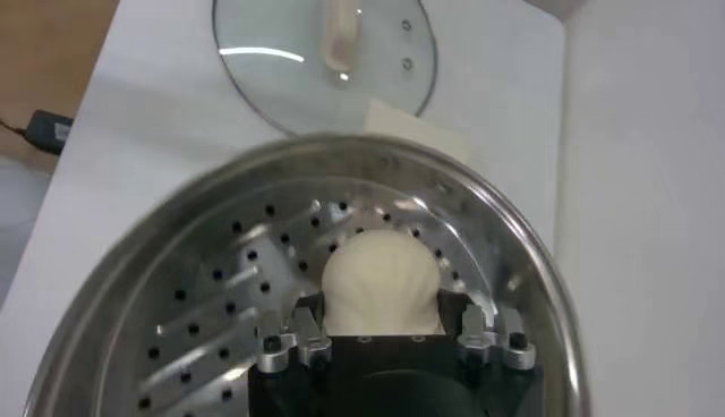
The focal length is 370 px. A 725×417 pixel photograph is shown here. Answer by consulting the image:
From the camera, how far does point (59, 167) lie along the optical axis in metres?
0.353

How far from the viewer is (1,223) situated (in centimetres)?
72.2

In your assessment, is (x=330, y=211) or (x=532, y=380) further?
(x=330, y=211)

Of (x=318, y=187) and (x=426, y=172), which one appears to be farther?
(x=318, y=187)

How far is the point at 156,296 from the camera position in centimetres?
22.9

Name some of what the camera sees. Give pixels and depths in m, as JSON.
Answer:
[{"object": "perforated tray", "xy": [216, 328], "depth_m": 0.238}]

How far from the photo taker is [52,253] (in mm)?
339

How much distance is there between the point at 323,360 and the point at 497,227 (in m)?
0.155

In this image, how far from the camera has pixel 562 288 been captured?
250 millimetres

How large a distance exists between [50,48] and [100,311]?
48.38 inches

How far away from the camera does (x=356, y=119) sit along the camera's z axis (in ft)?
1.499

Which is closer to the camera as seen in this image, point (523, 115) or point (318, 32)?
point (318, 32)

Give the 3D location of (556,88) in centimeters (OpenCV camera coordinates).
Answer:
(29.1, -19.2, 56.3)

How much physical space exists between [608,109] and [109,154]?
621 mm

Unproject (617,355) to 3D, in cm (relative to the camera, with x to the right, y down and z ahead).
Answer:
(28.8, 15.9, 42.1)

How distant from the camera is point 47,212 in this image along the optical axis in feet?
1.130

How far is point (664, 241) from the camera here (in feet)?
1.341

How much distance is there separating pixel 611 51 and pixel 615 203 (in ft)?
0.765
